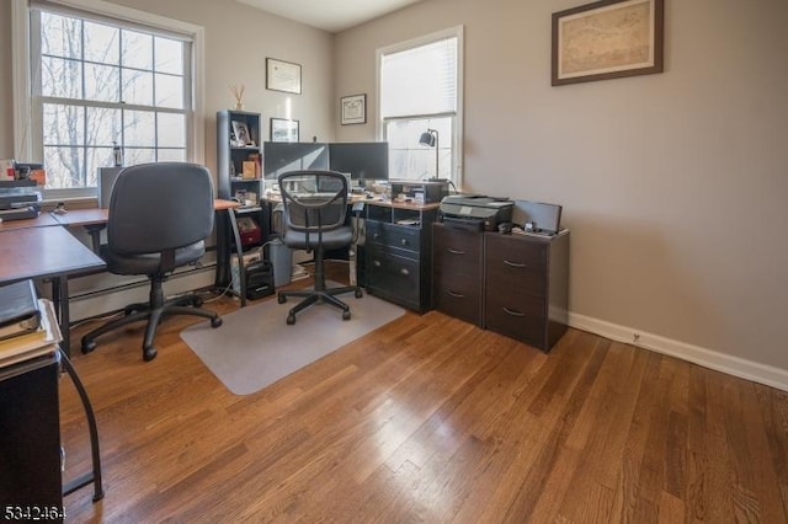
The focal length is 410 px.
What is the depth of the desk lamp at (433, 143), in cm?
320.9
